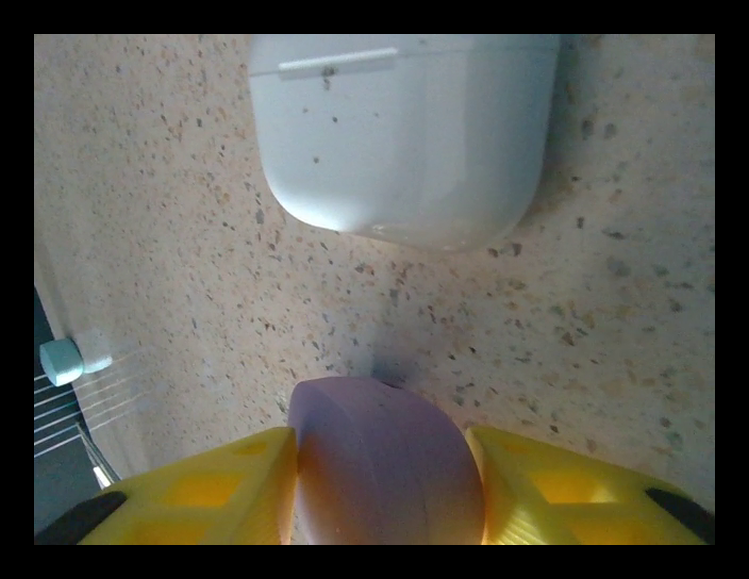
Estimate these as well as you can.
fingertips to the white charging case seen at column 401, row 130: 0.067 m
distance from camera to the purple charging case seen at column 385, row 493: 0.074 m
